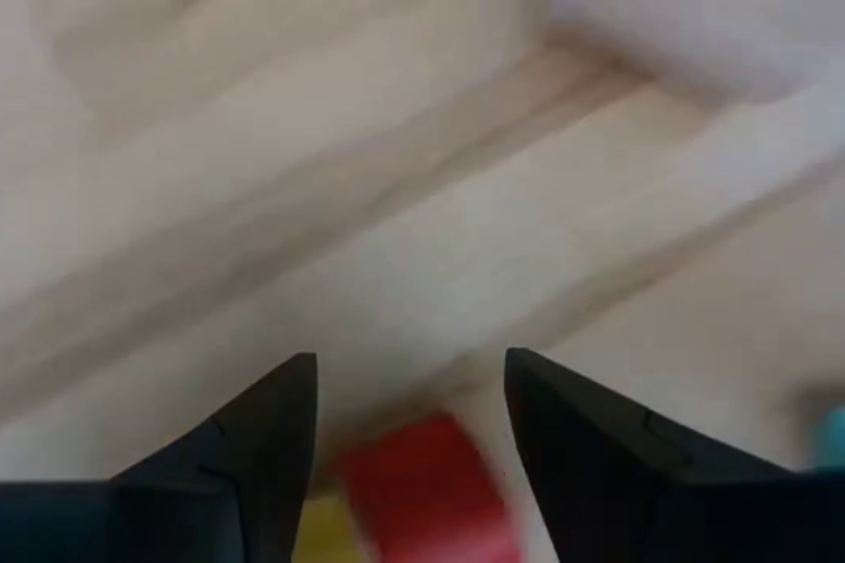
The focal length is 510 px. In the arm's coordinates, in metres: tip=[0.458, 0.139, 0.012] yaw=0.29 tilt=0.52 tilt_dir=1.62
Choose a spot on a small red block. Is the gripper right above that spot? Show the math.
Small red block: at (420, 477)
Going straight down, the gripper lands at: (394, 370)
Gap right in the image ≈ 0.002 m
Gap up in the image ≈ -0.020 m
Image right, in the arm's axes = (cos(yaw), sin(yaw)) = (cos(0.29), sin(0.29)) = (0.958, 0.286)
Image up, in the arm's axes = (-sin(yaw), cos(yaw)) = (-0.286, 0.958)
Move = gap right · image right + gap up · image up = 0.002 · (0.958, 0.286) + (-0.020) · (-0.286, 0.958) = (0.008, -0.019) m
Goal = tip + move = (0.458, 0.139) + (0.008, -0.019) = (0.466, 0.120) m
Distance to move = √(0.008² + (-0.019)²) = 0.021 m
Lined up (within 0.02 m)? 0.021 ≥ 0.02, so no
